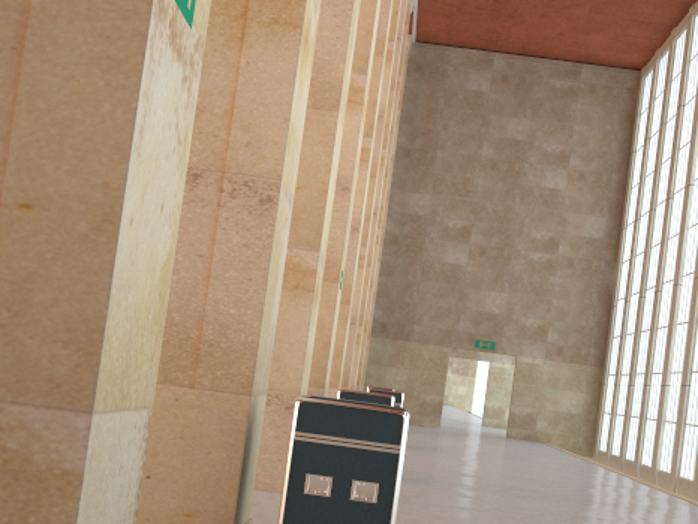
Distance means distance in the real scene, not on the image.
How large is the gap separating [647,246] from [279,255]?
41066 mm

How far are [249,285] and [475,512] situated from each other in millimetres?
8558

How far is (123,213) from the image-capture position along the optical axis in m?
6.00

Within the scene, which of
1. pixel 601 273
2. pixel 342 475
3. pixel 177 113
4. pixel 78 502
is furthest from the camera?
pixel 601 273

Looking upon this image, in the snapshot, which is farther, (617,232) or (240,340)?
(617,232)

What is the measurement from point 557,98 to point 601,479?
29610 mm

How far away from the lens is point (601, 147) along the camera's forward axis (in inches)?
2370

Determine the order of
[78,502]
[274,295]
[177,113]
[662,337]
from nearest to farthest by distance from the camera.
[78,502] → [177,113] → [274,295] → [662,337]

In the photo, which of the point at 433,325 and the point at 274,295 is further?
the point at 433,325

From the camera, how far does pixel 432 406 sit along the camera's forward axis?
59.4 meters

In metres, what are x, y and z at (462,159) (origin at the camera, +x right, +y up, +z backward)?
(5.15, 4.65, -60.38)

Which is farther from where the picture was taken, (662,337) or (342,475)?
(662,337)

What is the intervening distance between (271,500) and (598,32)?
4134 centimetres

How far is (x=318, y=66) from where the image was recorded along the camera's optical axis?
19444mm

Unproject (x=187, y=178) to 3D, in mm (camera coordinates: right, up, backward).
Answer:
(-1533, 790, -12695)

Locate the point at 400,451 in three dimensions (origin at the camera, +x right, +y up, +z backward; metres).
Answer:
(0.47, -1.71, -11.91)

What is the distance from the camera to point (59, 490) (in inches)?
231

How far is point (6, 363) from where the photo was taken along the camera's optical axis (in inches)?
233

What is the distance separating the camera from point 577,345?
195 feet

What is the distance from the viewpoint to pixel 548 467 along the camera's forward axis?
36.8m

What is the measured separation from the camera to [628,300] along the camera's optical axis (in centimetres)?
5541

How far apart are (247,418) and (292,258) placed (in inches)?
273

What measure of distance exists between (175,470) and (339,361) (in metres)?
19.9
